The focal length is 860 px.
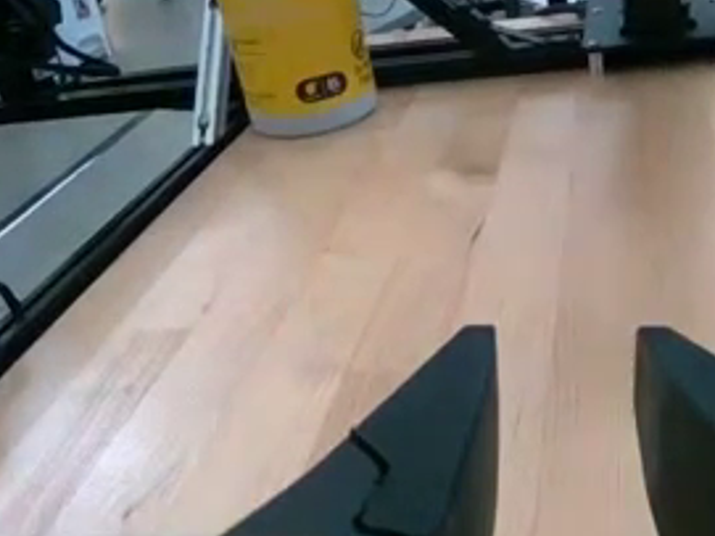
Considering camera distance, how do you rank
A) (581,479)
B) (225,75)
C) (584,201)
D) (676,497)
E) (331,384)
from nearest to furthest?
(676,497), (581,479), (331,384), (584,201), (225,75)

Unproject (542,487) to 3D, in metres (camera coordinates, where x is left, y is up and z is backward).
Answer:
(-0.068, -0.080, -0.310)

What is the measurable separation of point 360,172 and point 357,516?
0.548 meters

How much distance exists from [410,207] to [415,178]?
0.152 feet

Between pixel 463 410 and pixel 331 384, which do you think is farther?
pixel 331 384

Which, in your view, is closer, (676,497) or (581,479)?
(676,497)

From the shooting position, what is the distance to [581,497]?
301 millimetres

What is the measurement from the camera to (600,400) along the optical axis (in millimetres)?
343

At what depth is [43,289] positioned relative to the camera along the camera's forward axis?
1.764ft

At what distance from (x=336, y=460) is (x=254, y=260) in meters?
0.455

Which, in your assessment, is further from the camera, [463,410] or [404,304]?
[404,304]

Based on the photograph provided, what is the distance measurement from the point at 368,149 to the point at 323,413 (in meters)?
0.305

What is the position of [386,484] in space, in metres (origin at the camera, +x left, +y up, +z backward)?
(-0.002, -0.017, -0.067)

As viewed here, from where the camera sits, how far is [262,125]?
2.310 ft

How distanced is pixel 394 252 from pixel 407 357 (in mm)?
104

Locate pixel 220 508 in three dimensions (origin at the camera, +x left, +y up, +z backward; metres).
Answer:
(0.050, -0.091, -0.344)

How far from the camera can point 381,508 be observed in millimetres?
64

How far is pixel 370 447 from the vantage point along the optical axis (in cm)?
7.3

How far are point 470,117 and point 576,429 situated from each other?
37.1cm

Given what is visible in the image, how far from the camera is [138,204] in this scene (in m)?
0.628

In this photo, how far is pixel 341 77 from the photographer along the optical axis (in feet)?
2.220

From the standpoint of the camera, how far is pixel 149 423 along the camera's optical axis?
403 millimetres

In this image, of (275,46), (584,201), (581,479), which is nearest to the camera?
(581,479)
